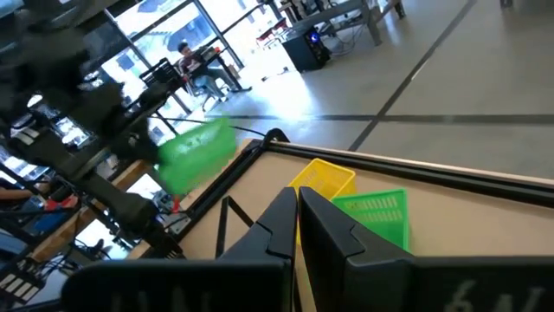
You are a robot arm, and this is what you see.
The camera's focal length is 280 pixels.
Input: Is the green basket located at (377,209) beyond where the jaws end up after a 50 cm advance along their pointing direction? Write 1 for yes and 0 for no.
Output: 0
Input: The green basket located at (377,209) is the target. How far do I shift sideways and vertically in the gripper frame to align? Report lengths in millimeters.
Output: right 139 mm, then down 165 mm
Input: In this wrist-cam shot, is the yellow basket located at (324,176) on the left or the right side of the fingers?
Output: right
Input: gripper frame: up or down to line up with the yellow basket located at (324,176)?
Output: down
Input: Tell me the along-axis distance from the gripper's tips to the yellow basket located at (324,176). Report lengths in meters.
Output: roughly 0.403 m
